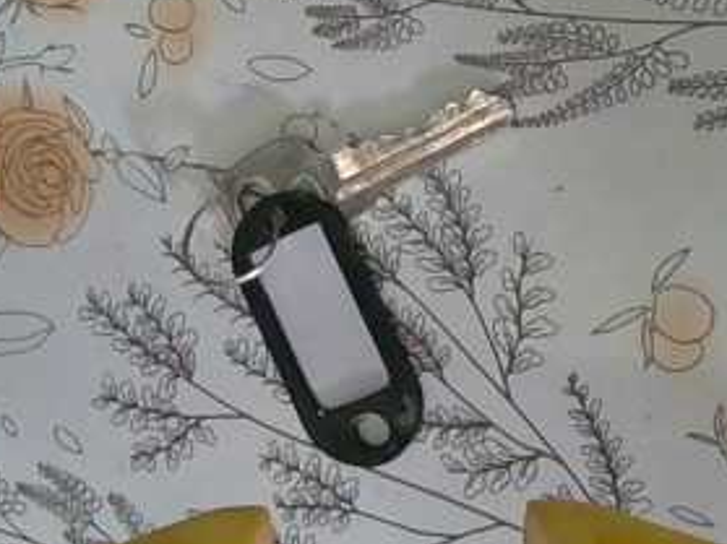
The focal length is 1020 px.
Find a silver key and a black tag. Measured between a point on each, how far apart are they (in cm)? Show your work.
Silver key: pixel (347, 175), depth ≈ 17.1 cm
Black tag: pixel (366, 428), depth ≈ 17.2 cm
Difference across the image ≈ 4.3 cm
Depth difference = 17.2 − 17.1 = 0.1 cm
Straight-line distance = √(difference across the image² + depth difference²) = √(4.3² + 0.1²) = 4.3 cm
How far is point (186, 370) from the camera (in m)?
0.182
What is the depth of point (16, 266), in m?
0.192
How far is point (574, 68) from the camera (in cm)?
16.0
